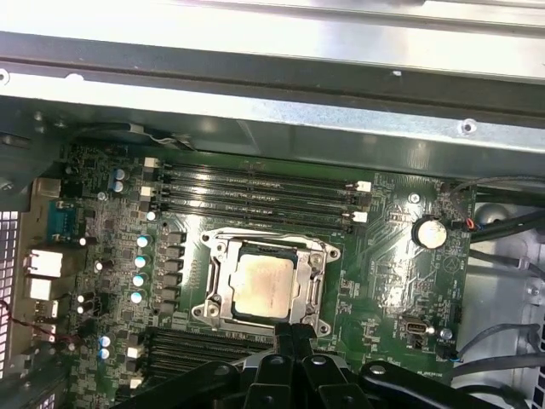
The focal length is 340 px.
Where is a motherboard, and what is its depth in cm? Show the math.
Location: (210, 247)
Endpoints: (76, 276), (468, 244)
Size in pixels = sqrt((468 - 76)^2 + (276 - 244)^2) = 393 px
Real size: about 29.7 cm
Distance from the camera = focal length * real size / size in pixels = 340 * 29.7 / 393 = 25.7 cm
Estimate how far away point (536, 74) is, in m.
0.111
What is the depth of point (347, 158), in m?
0.213
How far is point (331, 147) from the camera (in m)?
0.190
